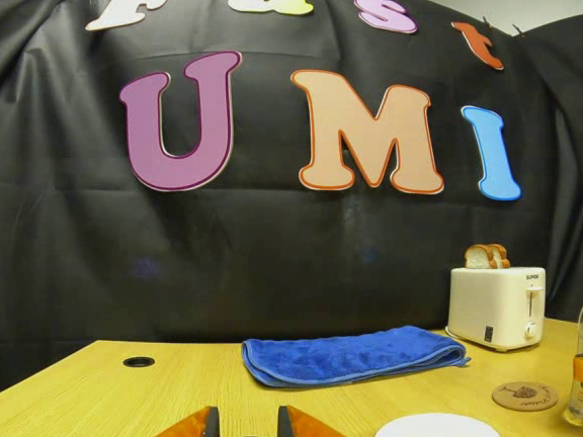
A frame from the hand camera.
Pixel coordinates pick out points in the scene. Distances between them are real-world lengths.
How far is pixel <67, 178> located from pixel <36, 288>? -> It comes to 262 millimeters.
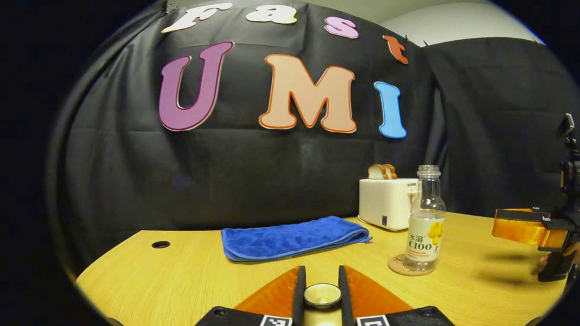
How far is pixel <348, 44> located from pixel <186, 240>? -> It comes to 1033 millimeters.
